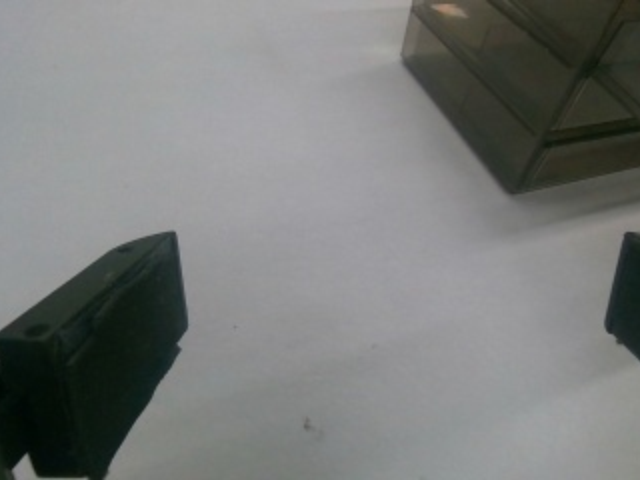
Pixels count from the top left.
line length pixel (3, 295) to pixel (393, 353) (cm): 14.6
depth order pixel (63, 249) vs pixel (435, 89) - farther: pixel (435, 89)
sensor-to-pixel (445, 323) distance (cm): 16.9
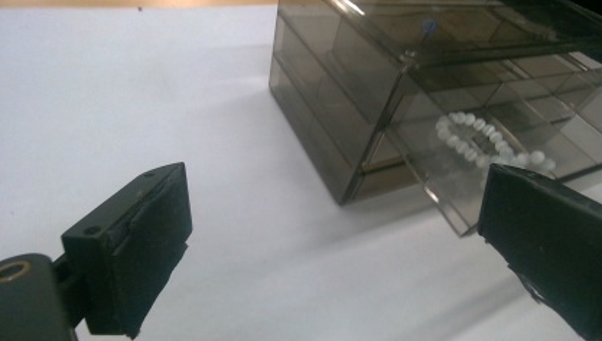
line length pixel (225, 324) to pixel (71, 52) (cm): 27.1
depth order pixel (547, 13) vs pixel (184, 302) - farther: pixel (547, 13)
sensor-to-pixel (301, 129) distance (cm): 23.5
